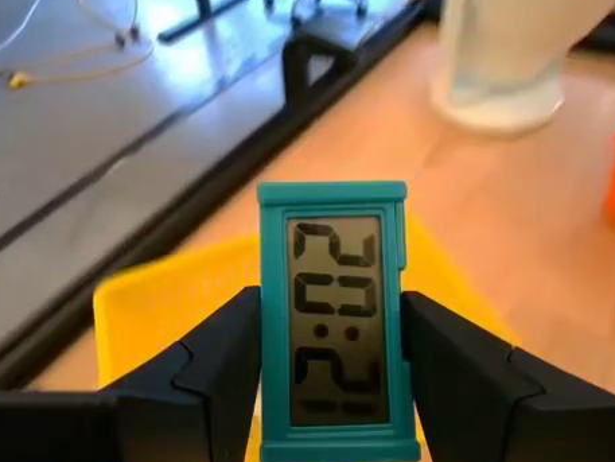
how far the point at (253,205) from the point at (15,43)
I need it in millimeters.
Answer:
3051 mm
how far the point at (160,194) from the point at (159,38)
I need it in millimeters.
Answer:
1387 mm
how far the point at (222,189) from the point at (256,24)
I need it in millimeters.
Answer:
2570 mm
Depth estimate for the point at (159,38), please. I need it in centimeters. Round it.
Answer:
249 cm
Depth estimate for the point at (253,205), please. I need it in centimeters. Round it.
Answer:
31 cm
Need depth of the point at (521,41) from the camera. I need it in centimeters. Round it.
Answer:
30 cm
